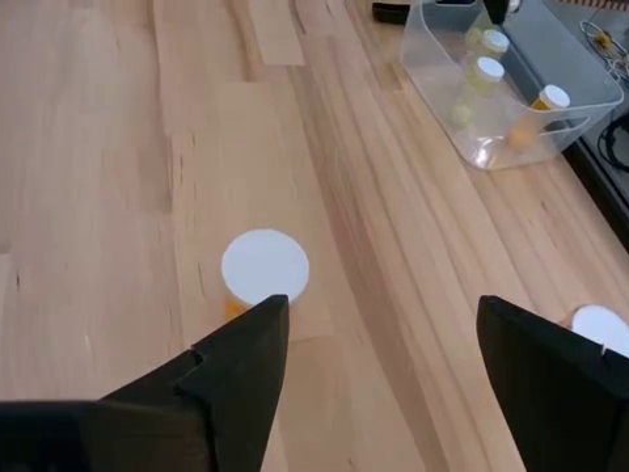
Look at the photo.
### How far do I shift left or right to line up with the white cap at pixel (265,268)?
Left 2.1 in.

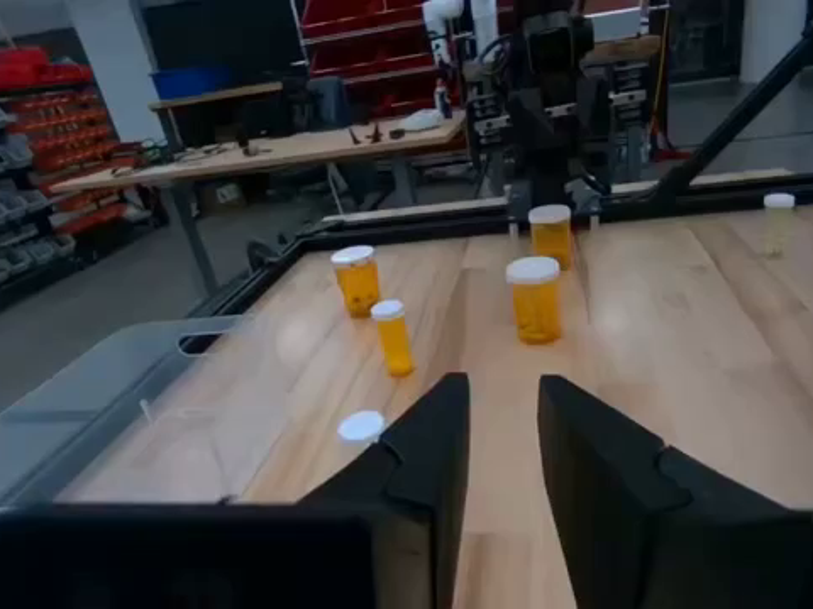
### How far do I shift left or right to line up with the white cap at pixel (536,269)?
Right 2.0 in.

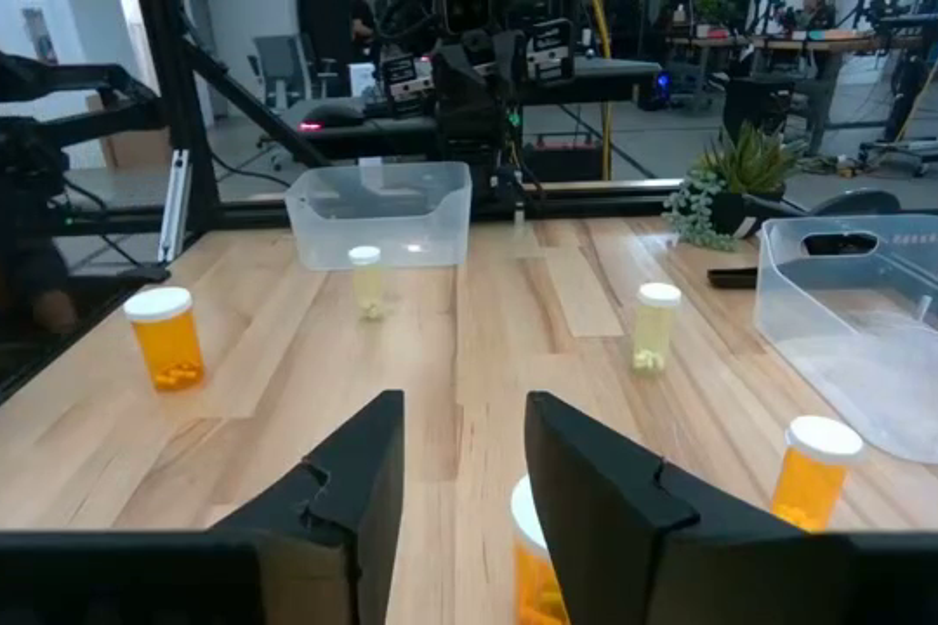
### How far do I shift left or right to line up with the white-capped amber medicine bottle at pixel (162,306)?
Left 7.5 in.

